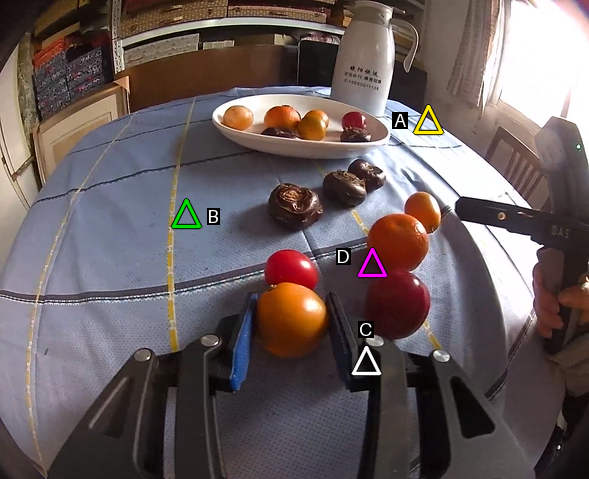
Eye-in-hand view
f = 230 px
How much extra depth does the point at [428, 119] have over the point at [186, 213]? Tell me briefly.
Approximately 0.30m.
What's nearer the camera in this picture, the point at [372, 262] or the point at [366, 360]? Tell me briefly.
That would be the point at [366, 360].
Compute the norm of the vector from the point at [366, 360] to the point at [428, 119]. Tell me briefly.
0.66m
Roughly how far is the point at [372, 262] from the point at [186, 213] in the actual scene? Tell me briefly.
About 0.16m apart.
